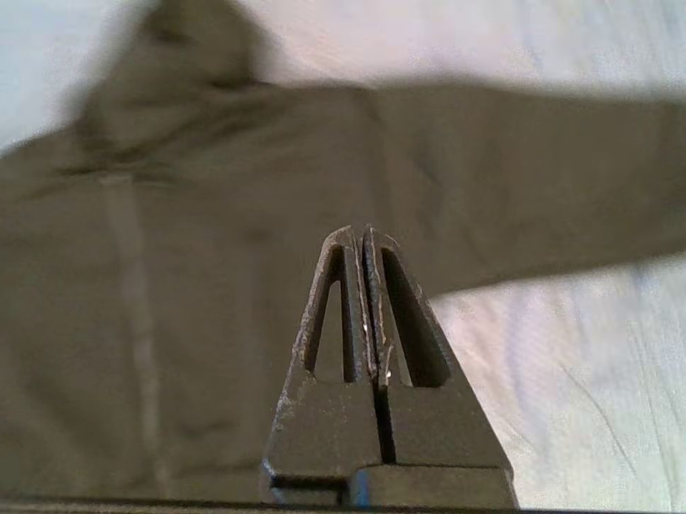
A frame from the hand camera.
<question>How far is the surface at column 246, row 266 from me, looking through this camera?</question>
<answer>Around 47.2cm.</answer>
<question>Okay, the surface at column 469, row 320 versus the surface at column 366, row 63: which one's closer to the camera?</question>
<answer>The surface at column 469, row 320.</answer>
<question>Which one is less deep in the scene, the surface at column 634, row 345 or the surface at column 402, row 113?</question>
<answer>The surface at column 634, row 345.</answer>
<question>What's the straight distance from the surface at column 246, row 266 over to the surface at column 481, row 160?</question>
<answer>Around 27.1cm.</answer>
